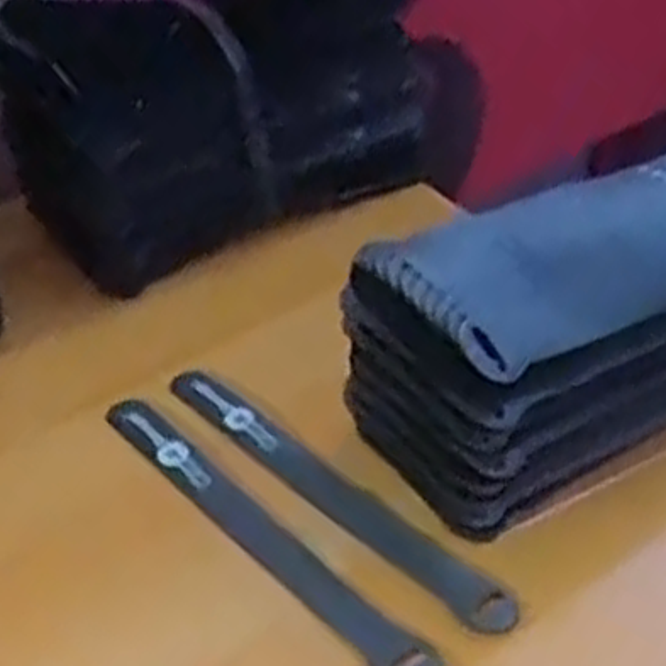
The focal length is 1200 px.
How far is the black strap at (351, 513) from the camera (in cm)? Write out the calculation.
Endpoints: (178, 375), (514, 629)
Physical size ≈ 17.7 cm
Apparent size = √((514 - 178)² + (629 - 375)²) = 421 px
Depth = focal length · physical size / apparent size = 1200 · 17.7 / 421 = 50.5 cm
